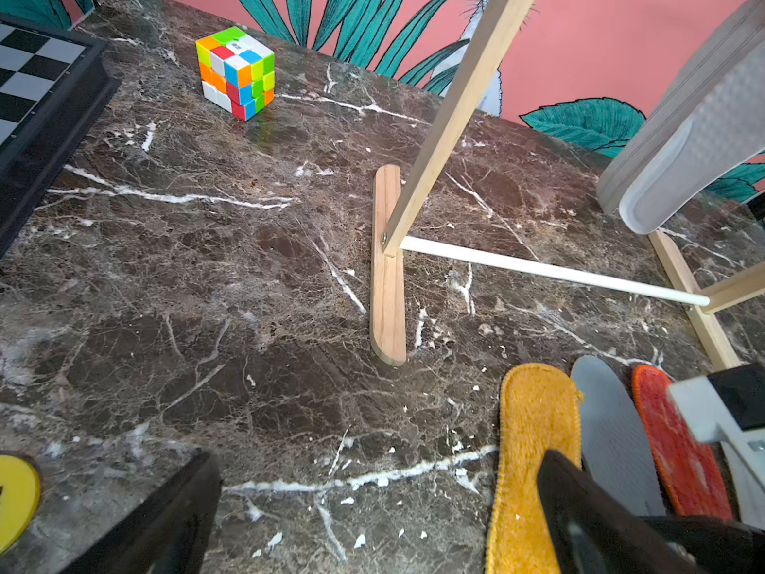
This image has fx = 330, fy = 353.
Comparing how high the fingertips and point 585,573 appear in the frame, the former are higher.
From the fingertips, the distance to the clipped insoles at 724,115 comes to 0.433 m.
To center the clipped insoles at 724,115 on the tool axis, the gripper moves 0.326 m right and 0.080 m up.
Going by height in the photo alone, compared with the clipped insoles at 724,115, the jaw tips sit lower.
